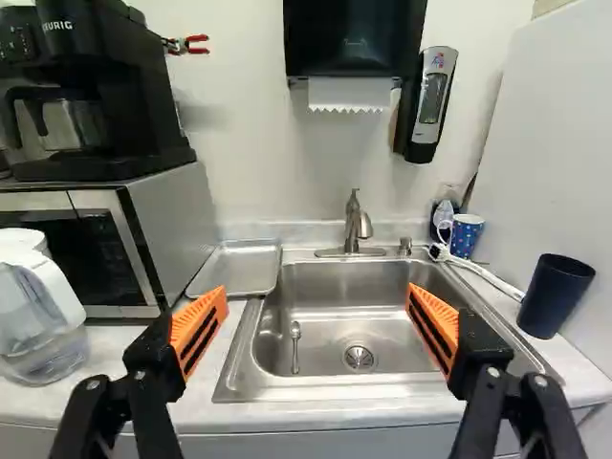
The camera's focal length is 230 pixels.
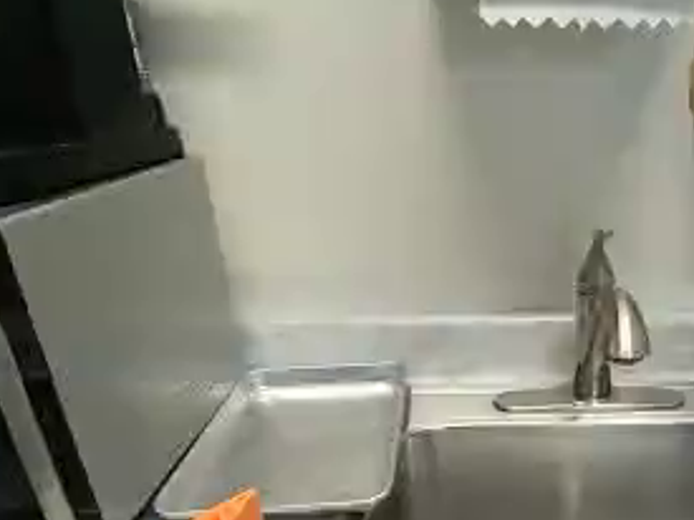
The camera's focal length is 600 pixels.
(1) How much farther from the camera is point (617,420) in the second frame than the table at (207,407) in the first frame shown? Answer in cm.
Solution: 33.3
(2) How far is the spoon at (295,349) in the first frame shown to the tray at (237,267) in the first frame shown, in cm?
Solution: 31.8
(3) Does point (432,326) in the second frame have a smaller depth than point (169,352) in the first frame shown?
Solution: no
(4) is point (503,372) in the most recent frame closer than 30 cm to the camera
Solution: no
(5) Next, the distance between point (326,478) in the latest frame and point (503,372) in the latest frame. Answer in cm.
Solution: 32.1
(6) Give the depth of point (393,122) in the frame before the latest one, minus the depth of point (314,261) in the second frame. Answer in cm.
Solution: -13.8
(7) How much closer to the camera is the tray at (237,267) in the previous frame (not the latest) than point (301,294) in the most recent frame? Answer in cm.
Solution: 15.4
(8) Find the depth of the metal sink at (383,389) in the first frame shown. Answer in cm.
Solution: 39.8
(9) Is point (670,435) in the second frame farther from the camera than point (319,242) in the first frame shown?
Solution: no
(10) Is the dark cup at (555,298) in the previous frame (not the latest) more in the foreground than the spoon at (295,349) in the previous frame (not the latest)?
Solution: yes
